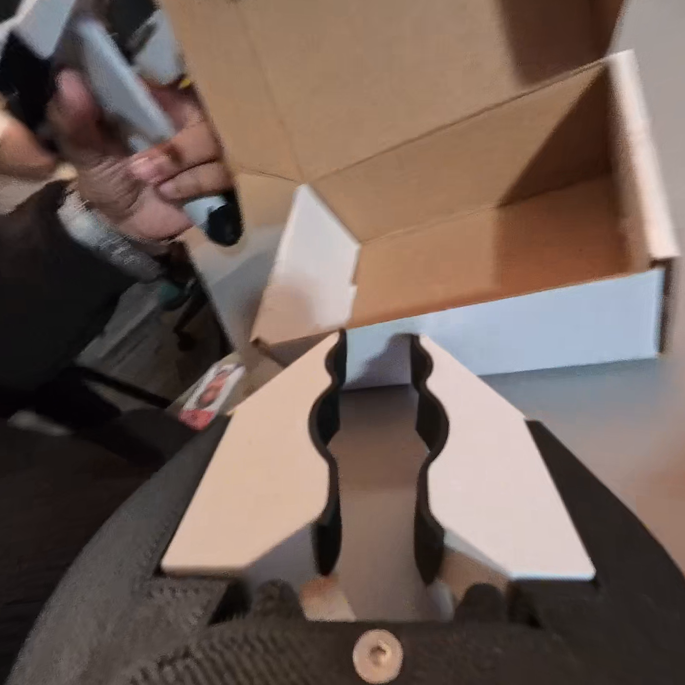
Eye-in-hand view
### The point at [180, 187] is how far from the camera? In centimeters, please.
26.5

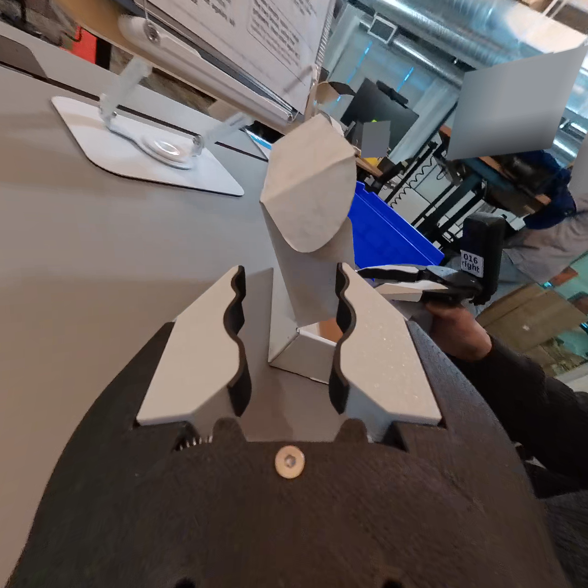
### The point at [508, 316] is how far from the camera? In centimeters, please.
358.7

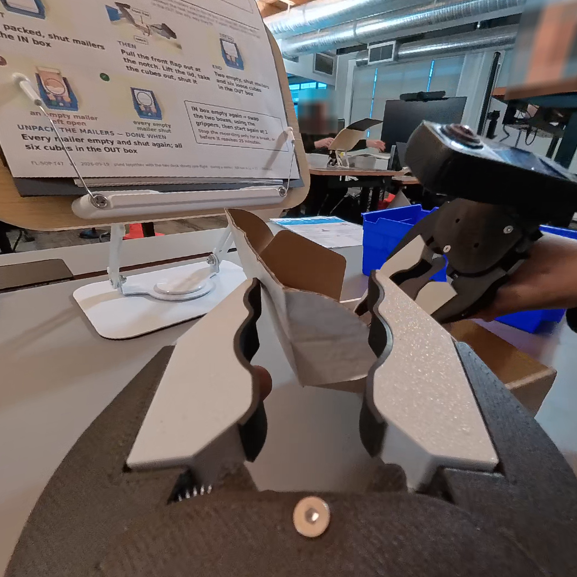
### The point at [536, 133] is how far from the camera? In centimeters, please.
172.8

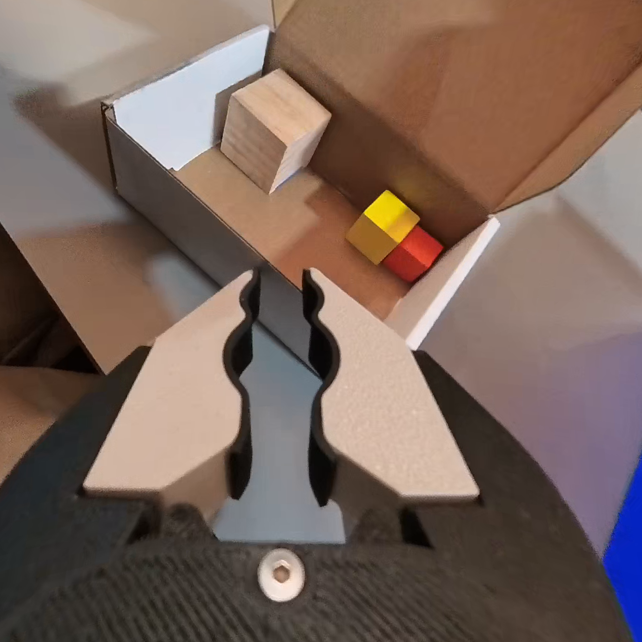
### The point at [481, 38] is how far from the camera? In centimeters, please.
18.1

